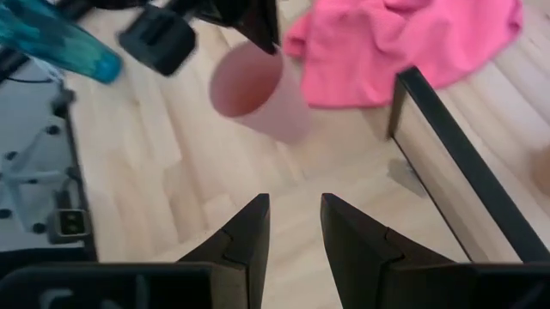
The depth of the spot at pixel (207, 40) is 45.1 centimeters.
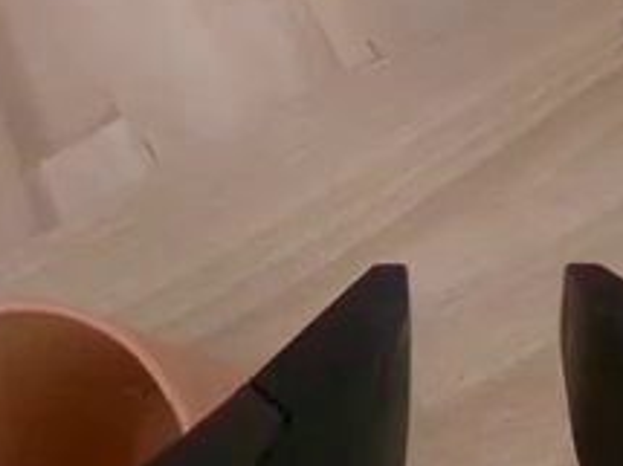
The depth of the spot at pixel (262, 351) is 32.6 centimeters.
